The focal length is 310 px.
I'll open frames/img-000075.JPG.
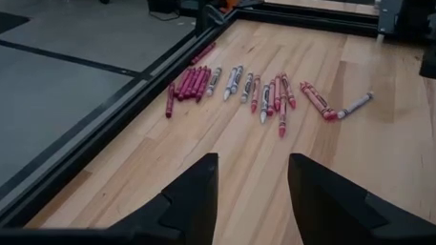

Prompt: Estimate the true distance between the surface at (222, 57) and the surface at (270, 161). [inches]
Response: 10.5 in.

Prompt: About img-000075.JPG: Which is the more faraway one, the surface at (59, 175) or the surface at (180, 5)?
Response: The surface at (180, 5).

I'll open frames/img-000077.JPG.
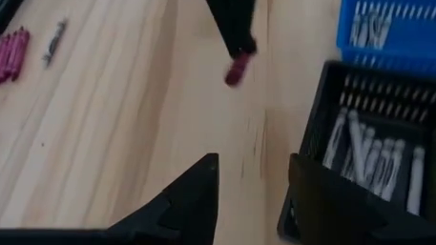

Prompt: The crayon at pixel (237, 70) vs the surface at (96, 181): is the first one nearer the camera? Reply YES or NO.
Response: YES.

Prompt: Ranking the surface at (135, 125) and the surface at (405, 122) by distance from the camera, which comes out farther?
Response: The surface at (135, 125).

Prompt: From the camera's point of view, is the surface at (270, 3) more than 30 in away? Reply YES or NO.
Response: NO.

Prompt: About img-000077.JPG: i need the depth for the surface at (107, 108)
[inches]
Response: 13.8 in.

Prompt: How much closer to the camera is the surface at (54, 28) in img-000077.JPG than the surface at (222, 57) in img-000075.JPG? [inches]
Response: 5.0 in.

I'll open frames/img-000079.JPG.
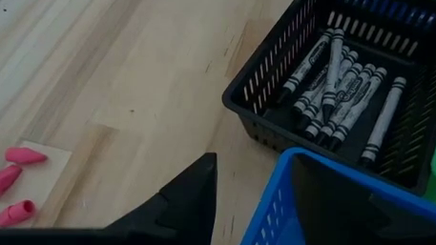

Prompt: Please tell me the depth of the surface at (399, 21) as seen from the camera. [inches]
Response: 9.0 in.

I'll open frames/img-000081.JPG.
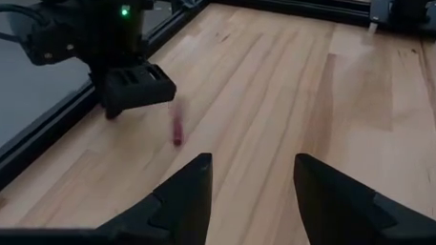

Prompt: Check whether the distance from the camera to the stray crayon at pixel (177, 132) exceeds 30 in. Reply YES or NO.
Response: NO.

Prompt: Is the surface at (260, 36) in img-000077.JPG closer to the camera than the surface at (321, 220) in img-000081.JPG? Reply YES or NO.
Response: NO.

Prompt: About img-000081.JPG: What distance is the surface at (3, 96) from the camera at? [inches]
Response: 70.6 in.

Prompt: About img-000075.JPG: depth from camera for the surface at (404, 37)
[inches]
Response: 22.4 in.

